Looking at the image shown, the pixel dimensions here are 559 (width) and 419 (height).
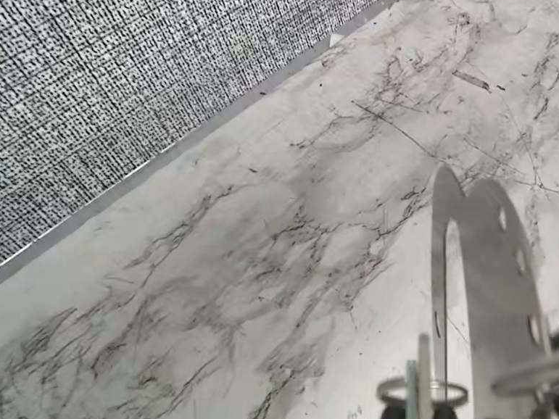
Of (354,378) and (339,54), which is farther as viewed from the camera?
(339,54)

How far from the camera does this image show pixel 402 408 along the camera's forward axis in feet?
0.303

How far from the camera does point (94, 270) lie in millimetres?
446

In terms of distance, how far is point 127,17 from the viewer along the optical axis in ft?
1.453

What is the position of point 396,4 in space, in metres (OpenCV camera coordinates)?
(0.136, -0.225, 0.539)

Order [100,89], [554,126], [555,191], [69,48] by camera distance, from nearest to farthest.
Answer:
[555,191] < [554,126] < [69,48] < [100,89]

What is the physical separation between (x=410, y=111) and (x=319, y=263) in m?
0.166

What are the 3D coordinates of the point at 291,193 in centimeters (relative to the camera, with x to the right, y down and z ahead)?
(1.5, -1.3, 43.5)

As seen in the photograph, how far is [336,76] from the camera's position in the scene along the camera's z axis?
49.7cm

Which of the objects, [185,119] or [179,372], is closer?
[179,372]

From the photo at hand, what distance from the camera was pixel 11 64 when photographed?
420mm

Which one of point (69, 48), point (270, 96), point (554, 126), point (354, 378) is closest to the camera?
point (354, 378)

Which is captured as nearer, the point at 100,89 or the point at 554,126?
the point at 554,126

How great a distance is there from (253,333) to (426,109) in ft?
0.789

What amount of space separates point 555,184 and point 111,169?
0.404 meters

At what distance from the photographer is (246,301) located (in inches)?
15.54

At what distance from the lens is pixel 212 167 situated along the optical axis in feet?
1.550

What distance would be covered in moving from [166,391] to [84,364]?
6.7cm

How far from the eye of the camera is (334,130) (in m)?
0.461

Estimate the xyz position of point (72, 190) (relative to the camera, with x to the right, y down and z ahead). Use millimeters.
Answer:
(-174, -19, 500)

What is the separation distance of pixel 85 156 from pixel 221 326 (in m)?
0.204

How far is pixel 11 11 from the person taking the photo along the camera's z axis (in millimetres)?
399

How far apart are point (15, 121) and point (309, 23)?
282 mm
